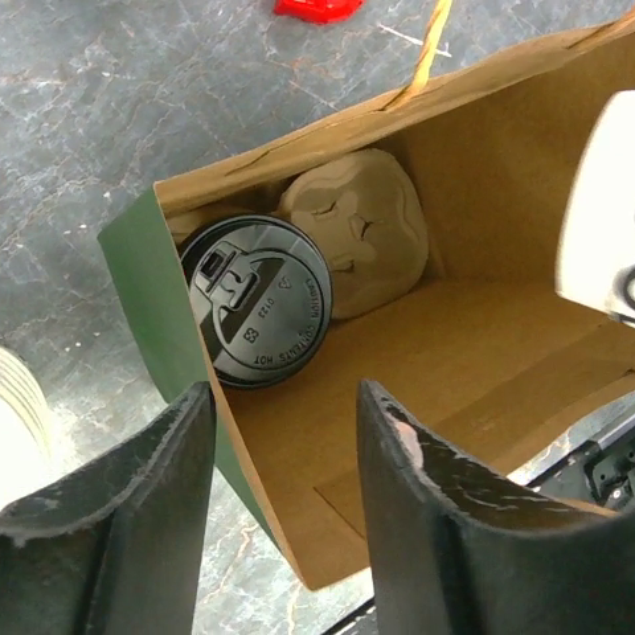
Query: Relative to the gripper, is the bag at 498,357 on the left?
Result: Nope.
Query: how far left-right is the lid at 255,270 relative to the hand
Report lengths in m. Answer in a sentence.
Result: In the left-right direction, the lid at 255,270 is displaced from the claw by 0.014 meters left.
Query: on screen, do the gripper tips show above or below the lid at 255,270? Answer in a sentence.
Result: In the image, the gripper tips are below the lid at 255,270.
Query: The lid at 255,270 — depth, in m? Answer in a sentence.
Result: Relative to the camera, the lid at 255,270 sits at a depth of 0.279 meters.
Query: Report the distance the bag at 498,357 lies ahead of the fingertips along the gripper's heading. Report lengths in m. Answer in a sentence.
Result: The bag at 498,357 lies ahead of the gripper tips, along the gripper axis, by 0.066 meters.
